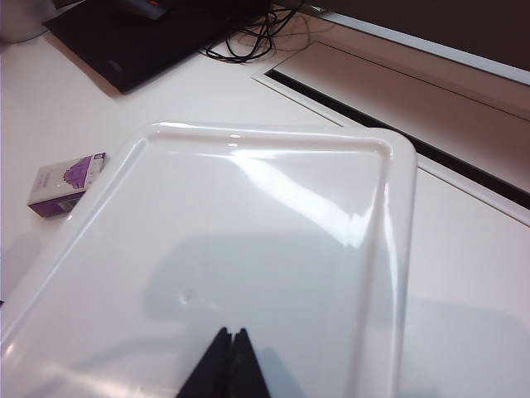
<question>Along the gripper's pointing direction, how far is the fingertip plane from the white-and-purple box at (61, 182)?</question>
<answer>26.9 cm</answer>
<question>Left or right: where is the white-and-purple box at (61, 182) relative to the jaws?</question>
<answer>left</answer>
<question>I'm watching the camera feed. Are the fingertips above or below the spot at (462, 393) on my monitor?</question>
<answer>above</answer>
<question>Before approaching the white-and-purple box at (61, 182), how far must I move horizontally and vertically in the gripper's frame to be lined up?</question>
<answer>20.8 cm left, then 10.6 cm down</answer>
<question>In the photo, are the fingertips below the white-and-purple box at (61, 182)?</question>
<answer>yes</answer>
